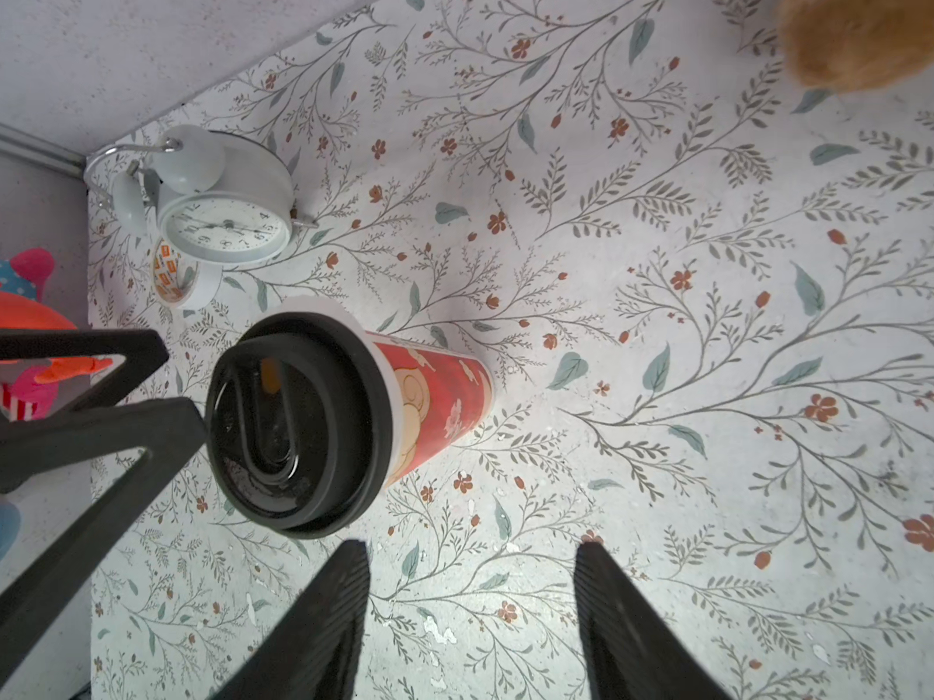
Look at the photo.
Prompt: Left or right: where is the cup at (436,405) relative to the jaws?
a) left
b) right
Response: a

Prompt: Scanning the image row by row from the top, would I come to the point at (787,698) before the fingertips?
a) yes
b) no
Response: b

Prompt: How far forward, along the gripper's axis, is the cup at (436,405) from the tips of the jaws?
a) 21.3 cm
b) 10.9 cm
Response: b

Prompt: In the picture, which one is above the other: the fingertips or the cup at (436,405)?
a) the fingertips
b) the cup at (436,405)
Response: b

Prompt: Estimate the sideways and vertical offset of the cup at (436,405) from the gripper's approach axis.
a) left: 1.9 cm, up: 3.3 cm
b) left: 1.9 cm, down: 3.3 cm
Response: b

